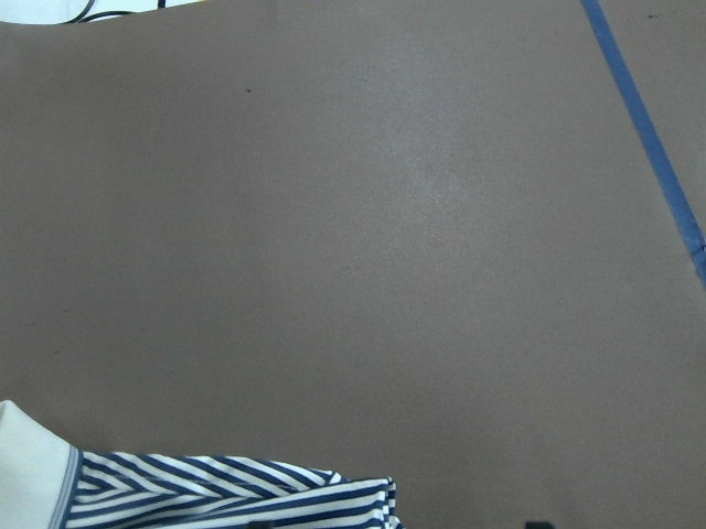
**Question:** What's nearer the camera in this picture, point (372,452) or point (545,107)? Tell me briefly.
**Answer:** Point (372,452).

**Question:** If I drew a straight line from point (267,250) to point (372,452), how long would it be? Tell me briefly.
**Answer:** Roughly 4.5 in in a straight line.

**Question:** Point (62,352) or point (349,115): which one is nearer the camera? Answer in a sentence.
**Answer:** The nearer one is point (62,352).

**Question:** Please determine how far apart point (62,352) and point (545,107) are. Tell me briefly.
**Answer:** Around 11.4 in, point to point.

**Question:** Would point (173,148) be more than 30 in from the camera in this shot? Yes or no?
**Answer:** no

